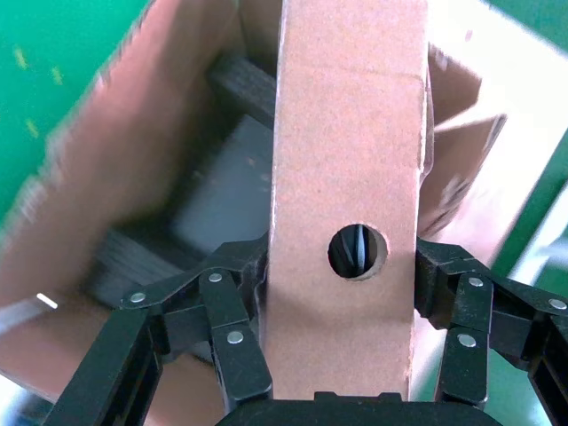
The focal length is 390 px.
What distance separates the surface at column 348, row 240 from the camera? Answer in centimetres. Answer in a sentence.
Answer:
Its depth is about 13.4 cm.
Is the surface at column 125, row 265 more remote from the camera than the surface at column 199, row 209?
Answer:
no
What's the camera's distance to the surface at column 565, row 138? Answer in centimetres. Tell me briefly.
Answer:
54.0 cm from the camera.
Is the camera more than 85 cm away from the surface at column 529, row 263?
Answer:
no
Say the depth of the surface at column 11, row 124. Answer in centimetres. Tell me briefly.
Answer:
Roughly 54.0 cm.
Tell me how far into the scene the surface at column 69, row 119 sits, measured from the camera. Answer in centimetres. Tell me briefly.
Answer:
Close to 53.8 cm.
